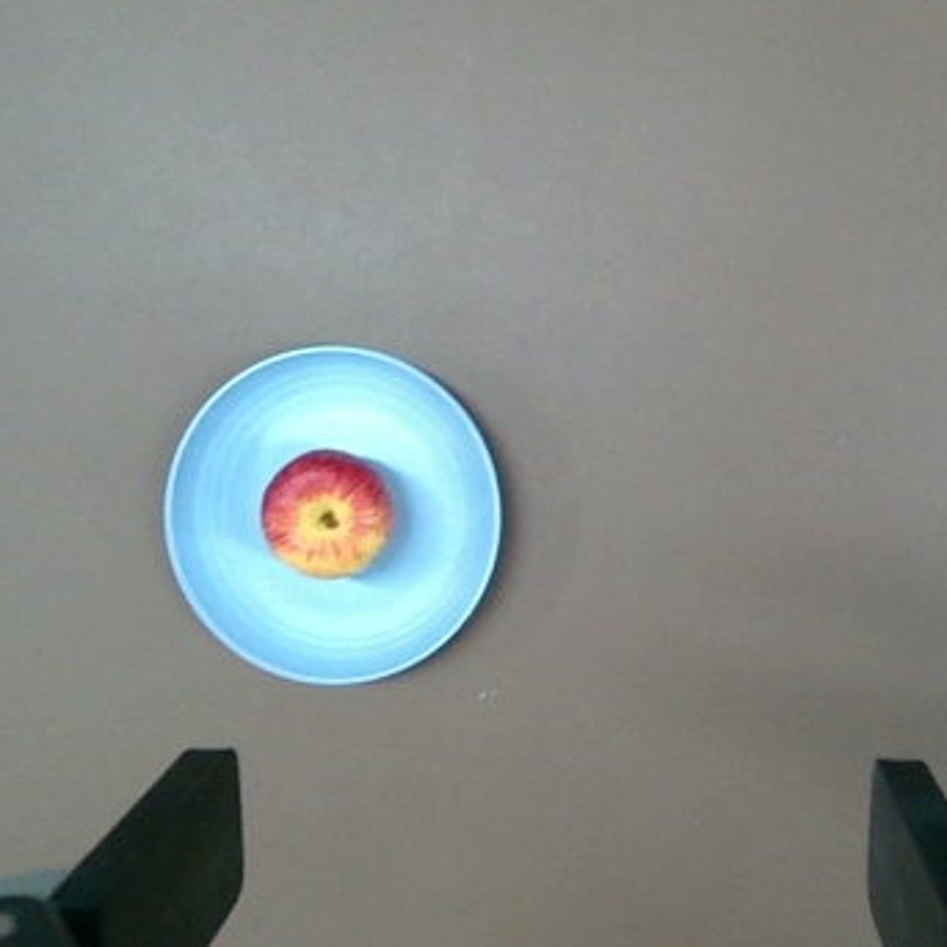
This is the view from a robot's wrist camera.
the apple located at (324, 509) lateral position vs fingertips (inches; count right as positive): -6
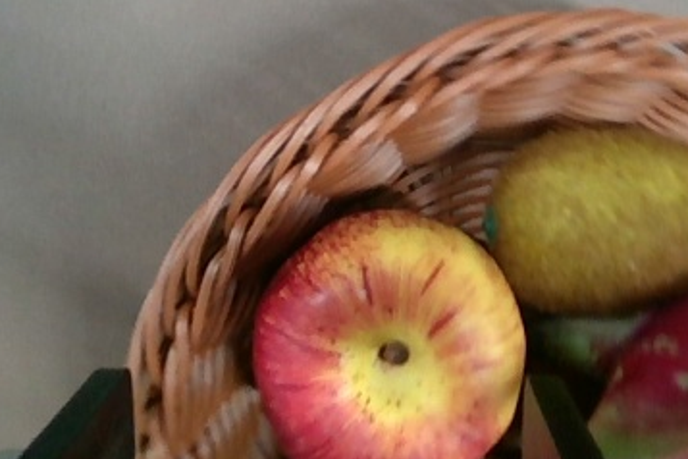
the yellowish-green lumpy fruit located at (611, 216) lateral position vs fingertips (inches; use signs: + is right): 3
